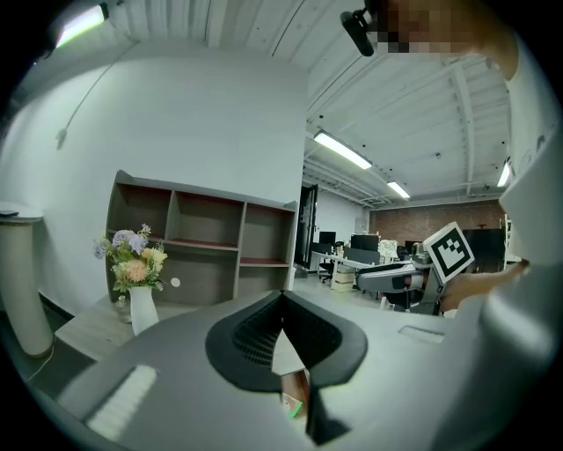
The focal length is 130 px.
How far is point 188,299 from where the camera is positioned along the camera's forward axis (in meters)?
0.541

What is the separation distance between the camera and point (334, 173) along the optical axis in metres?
2.891

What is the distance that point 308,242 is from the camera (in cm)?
339.7

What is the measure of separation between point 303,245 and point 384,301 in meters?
2.306

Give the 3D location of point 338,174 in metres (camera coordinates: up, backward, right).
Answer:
(1.180, -2.855, 1.332)

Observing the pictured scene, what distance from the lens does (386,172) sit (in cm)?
255.1

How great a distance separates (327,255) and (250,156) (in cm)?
289.8

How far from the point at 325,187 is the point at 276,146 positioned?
10.803 feet

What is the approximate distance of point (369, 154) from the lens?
2.162 meters

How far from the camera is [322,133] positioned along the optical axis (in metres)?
1.416

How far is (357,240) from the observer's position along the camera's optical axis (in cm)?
242.0

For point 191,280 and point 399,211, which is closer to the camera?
point 191,280

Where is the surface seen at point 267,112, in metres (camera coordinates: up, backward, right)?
(0.760, -0.733, -0.089)

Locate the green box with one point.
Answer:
(292,407)

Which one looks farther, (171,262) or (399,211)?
(399,211)

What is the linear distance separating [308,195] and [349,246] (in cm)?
174.4

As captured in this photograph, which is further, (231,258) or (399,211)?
(399,211)

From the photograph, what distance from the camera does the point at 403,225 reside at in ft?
11.469
